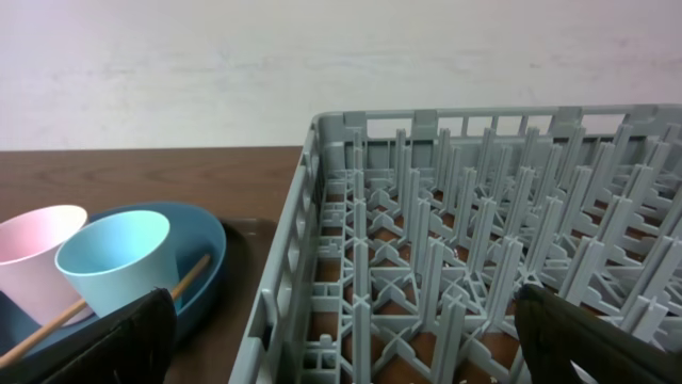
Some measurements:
1. Sliding a ruler held flat across the picture from its top edge downward, which of the wooden chopstick seen at x=50, y=326 or the pink cup seen at x=34, y=233 does the ruler reach first?
the pink cup
2. Should the camera pan left to bring the wooden chopstick seen at x=50, y=326 to the centre of the shot?
yes
3. Say someone nudges the pink cup seen at x=34, y=233 straight toward the middle of the picture. Would it slide right or left?
right
